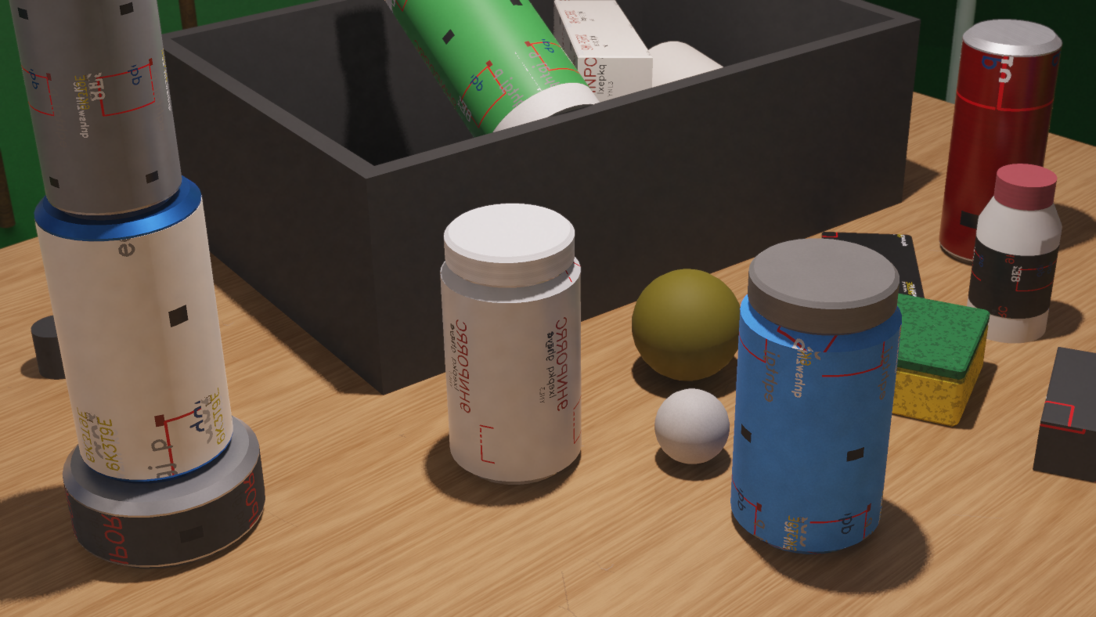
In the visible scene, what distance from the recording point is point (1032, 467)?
0.71 meters

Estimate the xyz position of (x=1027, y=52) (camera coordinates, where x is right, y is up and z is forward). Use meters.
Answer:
(0.259, 0.138, 0.828)

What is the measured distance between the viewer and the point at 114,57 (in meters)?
0.57

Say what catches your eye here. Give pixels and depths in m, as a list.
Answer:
- box (603, 47): 0.879 m
- ball (692, 426): 0.701 m

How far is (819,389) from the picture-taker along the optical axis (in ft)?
2.02

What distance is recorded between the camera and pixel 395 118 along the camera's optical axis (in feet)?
3.36

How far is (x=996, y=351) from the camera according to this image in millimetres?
808

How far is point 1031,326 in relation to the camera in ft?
2.67

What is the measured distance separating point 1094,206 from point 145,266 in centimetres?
61.9

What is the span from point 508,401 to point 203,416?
132mm

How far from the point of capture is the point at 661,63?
981 millimetres

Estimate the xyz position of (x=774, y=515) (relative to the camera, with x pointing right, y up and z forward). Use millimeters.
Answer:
(96, -88, 650)

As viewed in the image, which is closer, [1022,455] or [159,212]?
[159,212]

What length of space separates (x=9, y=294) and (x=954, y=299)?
53.8 centimetres

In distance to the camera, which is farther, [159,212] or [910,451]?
[910,451]

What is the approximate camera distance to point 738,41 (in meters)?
1.04

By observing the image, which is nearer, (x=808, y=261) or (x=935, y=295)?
(x=808, y=261)

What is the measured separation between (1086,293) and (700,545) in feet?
1.07
